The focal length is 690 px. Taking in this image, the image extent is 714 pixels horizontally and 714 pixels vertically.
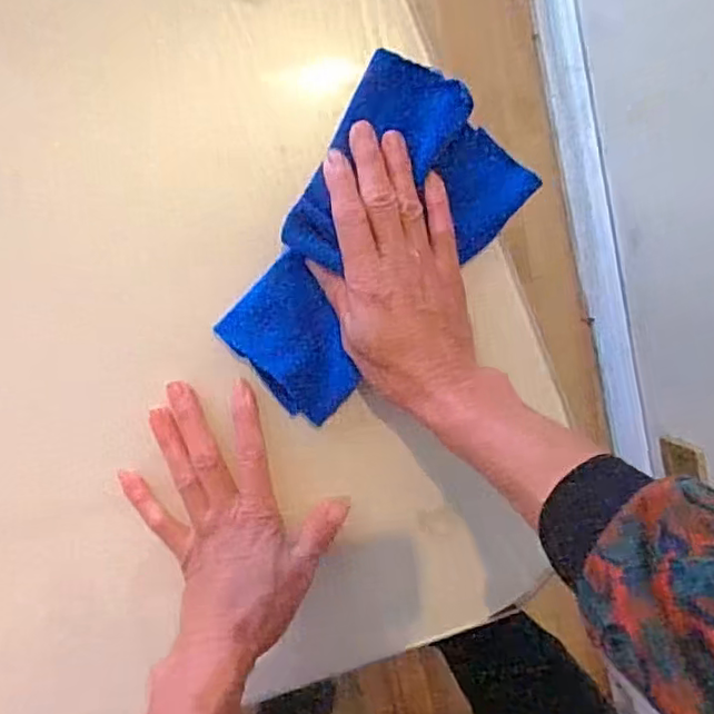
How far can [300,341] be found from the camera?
1.475 ft

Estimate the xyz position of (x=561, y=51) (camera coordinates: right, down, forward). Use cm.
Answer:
(27.5, -41.1, 93.1)

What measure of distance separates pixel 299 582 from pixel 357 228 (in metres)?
0.221

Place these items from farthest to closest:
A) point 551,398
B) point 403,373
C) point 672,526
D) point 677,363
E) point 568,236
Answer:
1. point 568,236
2. point 677,363
3. point 551,398
4. point 403,373
5. point 672,526

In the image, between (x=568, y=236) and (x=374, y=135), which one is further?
(x=568, y=236)

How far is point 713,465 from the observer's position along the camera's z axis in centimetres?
84.3

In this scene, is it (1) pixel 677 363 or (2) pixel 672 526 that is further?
(1) pixel 677 363

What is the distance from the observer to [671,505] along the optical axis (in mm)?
302

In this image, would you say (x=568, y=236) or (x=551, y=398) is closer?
(x=551, y=398)

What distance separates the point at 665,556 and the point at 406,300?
0.644ft

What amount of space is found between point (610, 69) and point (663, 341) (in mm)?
345

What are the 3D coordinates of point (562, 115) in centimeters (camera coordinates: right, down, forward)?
(28.8, -33.9, 97.0)

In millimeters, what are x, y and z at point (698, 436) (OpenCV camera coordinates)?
(429, 100, 867)

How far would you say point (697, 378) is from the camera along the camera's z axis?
83.8 centimetres

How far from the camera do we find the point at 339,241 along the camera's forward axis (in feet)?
1.399

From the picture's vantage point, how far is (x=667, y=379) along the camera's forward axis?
899 mm

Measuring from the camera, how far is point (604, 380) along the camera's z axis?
1.058 metres

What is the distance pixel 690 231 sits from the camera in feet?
2.594

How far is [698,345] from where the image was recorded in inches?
32.31

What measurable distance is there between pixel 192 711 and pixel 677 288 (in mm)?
727

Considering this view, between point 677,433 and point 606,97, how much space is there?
1.444 feet

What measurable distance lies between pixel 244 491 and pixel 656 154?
0.646 meters

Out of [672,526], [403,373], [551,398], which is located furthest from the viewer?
[551,398]
